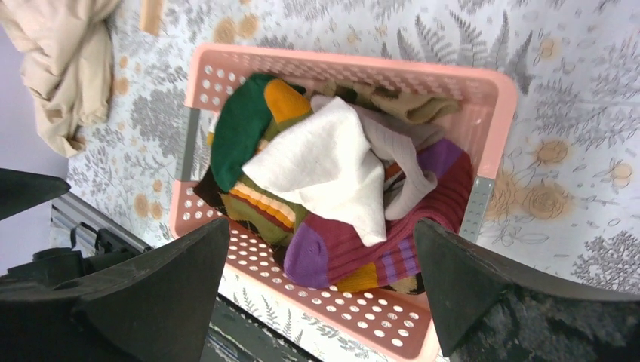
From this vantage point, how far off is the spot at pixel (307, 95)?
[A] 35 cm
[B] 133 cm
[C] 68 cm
[A] 35 cm
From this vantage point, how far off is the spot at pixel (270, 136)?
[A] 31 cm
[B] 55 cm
[A] 31 cm
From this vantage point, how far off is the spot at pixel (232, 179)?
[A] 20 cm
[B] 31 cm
[B] 31 cm
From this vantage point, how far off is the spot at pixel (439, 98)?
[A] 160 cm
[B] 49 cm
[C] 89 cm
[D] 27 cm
[D] 27 cm
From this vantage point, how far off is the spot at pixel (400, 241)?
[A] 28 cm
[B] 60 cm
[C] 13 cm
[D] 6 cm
[A] 28 cm
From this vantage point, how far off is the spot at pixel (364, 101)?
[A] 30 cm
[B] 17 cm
[A] 30 cm
